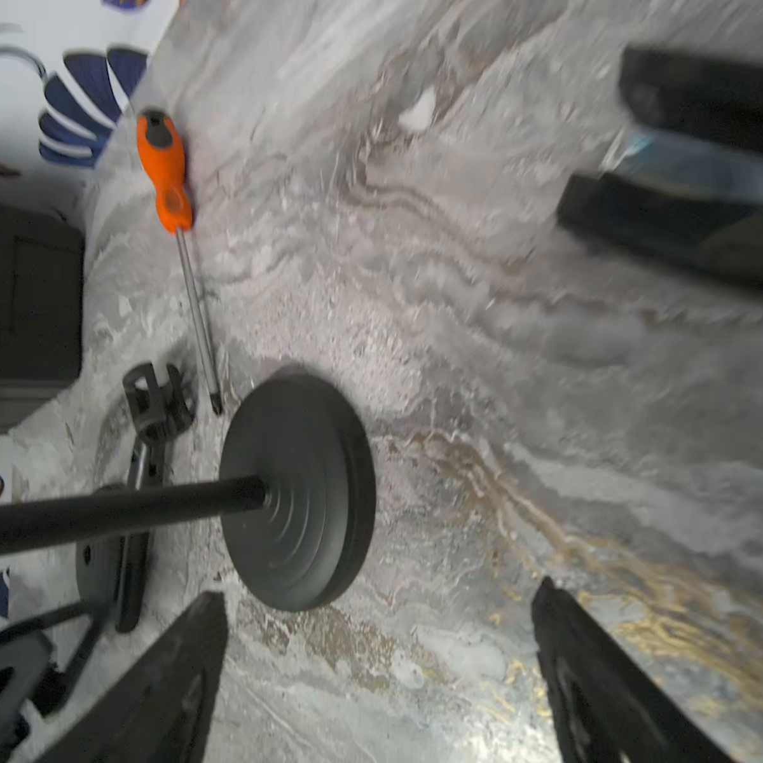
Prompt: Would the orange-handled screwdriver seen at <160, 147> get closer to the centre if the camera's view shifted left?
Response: yes

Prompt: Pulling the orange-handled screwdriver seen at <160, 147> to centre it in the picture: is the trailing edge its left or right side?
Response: left

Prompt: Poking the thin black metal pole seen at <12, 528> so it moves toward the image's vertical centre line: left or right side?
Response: left

